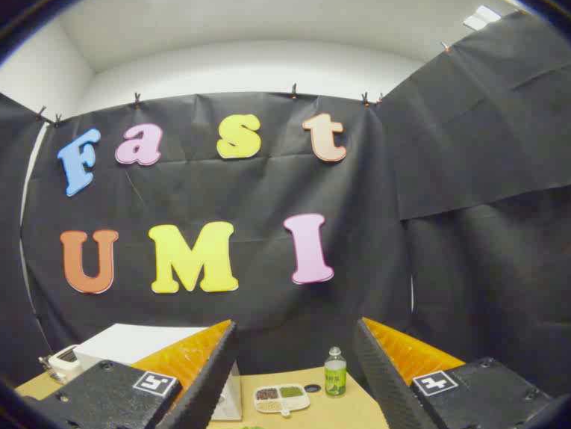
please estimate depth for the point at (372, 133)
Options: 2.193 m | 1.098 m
1.098 m
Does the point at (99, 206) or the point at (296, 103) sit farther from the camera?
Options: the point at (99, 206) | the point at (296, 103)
the point at (296, 103)
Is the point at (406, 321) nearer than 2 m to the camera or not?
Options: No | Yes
Yes
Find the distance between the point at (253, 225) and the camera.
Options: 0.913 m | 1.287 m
0.913 m
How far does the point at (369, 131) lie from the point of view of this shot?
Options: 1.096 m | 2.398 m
1.096 m
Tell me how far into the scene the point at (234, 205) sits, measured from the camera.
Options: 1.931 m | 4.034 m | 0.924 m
0.924 m
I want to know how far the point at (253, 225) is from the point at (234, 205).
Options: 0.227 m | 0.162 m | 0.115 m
0.115 m
